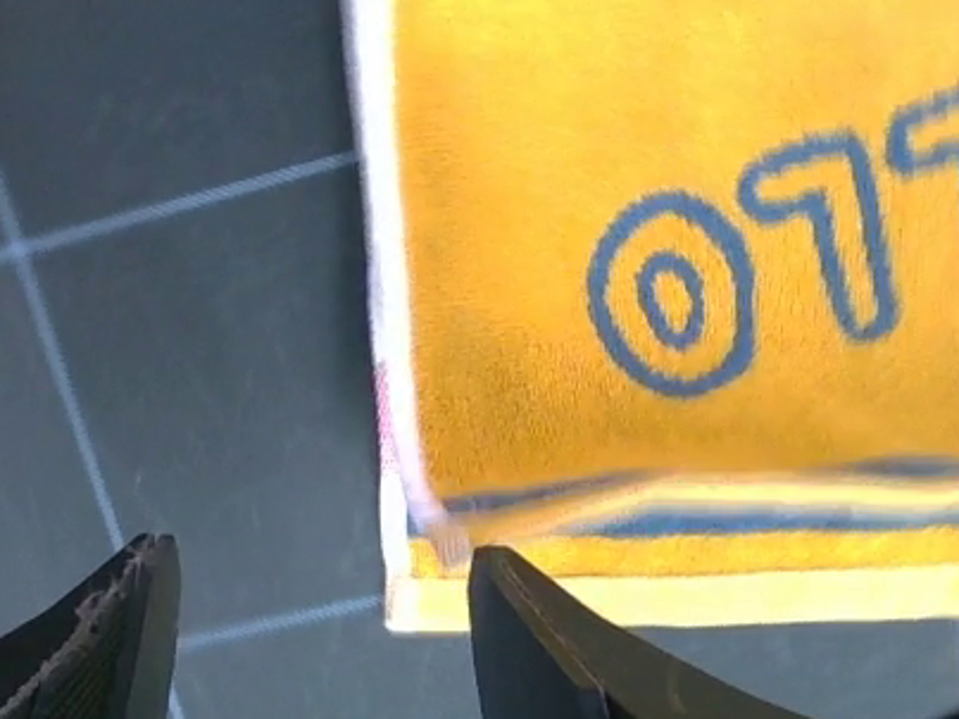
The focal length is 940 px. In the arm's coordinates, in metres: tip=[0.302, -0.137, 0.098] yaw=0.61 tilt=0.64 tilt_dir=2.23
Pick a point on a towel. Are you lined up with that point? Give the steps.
Towel: pixel (736, 155)
Going straight down, the gripper lands at: (341, 445)
Offset right in the image: about 0.088 m
Offset up in the image: about 0.068 m
Image right, in the arm's axes = (cos(yaw), sin(yaw)) = (cos(0.61), sin(0.61)) = (0.820, 0.573)
Image up, in the arm's axes = (-sin(yaw), cos(yaw)) = (-0.573, 0.820)
Move = offset right * image right + offset up * image up = 0.088 * (0.820, 0.573) + 0.068 * (-0.573, 0.820) = (0.033, 0.106) m
New position = tip + move = (0.302, -0.137) + (0.033, 0.106) = (0.335, -0.031) m
Length of the move = sqrt(0.033^2 + 0.106^2) = 0.111 m
Lined up (within 0.02 m)? 0.111 >= 0.02, so no
